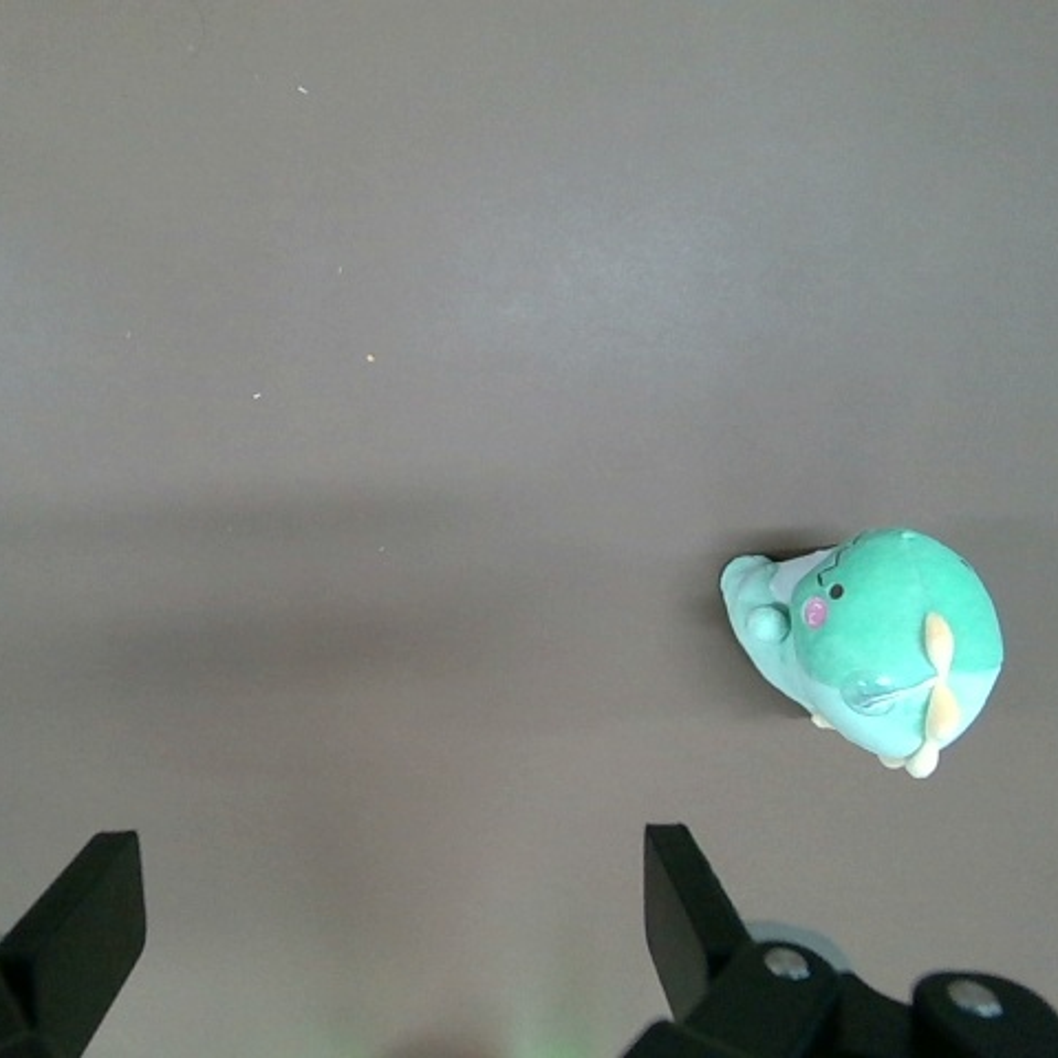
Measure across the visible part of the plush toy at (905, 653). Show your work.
Physical size: about 13.7 cm
Endpoints: (788, 560), (979, 713)
Size in pixels = sqrt((979 - 788)^2 + (713 - 560)^2) = 245 px
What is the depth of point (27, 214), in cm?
58.0
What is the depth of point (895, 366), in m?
0.57
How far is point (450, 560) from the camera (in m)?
0.61
